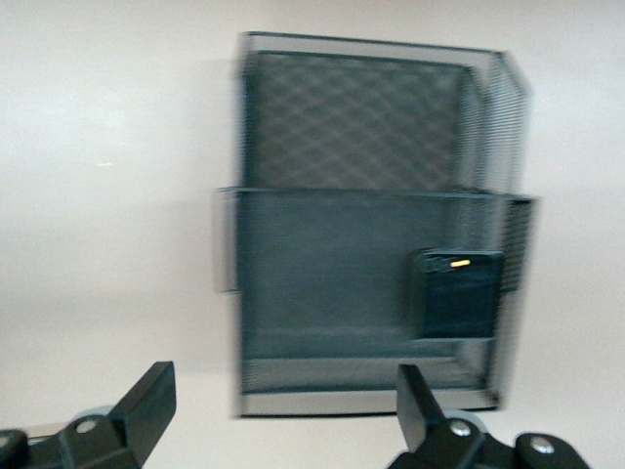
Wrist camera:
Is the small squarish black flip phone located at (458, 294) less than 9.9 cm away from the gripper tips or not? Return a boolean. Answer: False
